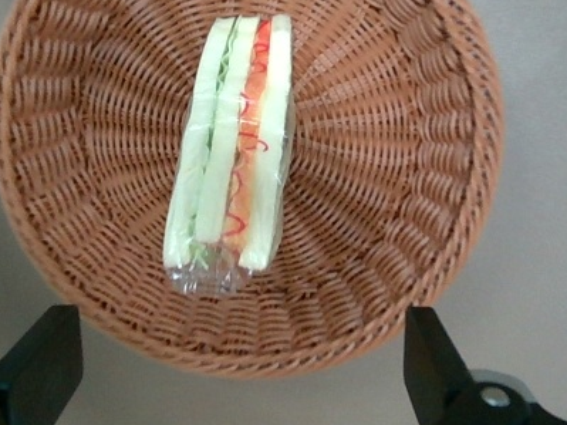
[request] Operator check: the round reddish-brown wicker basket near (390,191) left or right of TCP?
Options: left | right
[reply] right
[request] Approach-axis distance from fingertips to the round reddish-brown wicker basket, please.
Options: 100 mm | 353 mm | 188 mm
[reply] 188 mm
